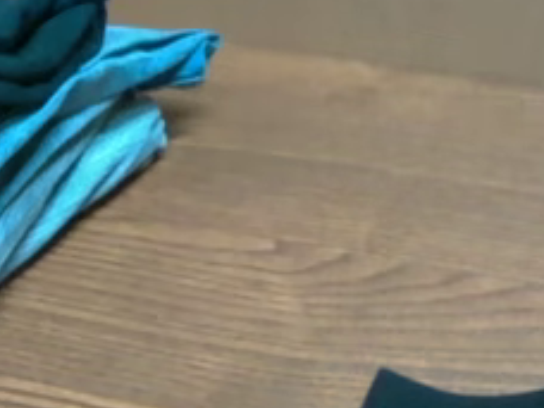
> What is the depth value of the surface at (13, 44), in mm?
343 millimeters.
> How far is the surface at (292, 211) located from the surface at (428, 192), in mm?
86 millimeters.
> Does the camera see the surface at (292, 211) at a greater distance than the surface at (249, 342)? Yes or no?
Yes.
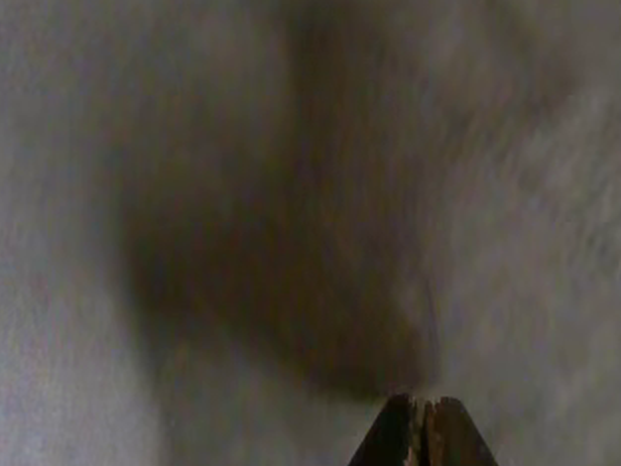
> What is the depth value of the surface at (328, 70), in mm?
87 millimeters.
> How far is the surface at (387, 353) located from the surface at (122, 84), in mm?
56 millimeters.
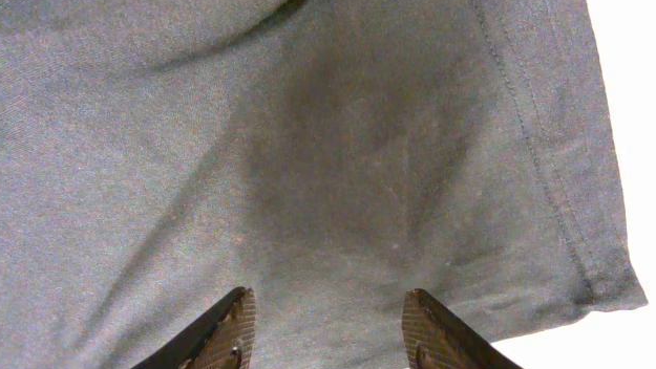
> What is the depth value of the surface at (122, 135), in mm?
136 millimeters.
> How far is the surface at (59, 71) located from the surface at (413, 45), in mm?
132 millimeters.
